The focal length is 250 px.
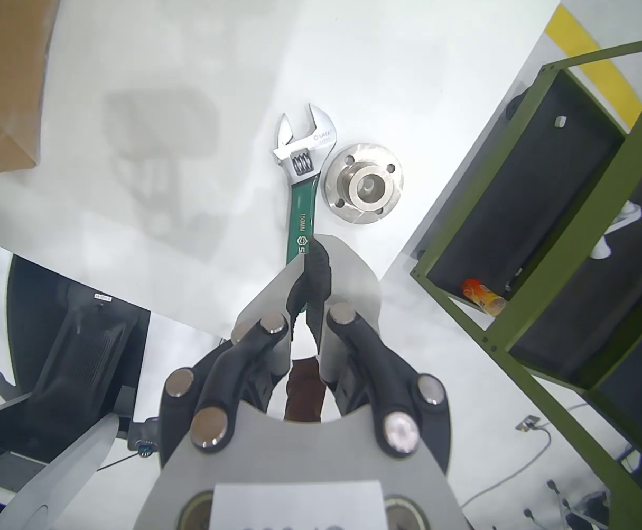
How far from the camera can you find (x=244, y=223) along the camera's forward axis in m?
0.191

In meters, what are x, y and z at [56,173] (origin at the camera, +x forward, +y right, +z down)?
(0.163, -0.193, -0.066)

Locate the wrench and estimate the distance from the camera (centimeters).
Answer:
[301, 218], 18.5 centimeters

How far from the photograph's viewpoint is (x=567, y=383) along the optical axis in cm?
55.4

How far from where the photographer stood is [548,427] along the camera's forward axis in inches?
56.30

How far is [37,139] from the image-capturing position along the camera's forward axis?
0.151 meters

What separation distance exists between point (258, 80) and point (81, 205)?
0.159 m

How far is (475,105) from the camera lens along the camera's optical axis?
171 mm

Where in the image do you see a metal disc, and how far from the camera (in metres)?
(364, 183), 0.172 metres

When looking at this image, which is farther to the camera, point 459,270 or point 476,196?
point 459,270

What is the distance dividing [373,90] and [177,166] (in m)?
0.145

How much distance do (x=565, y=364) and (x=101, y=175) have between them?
910 mm

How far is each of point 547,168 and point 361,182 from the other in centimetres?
86.4

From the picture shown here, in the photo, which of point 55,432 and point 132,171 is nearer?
point 132,171

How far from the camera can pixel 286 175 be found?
180 mm

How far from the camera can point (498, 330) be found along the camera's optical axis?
0.495 meters

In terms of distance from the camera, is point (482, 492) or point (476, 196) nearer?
point (476, 196)

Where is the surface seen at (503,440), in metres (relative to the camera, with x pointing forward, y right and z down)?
(1.417, 1.039, 1.006)

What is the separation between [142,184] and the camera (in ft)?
0.568
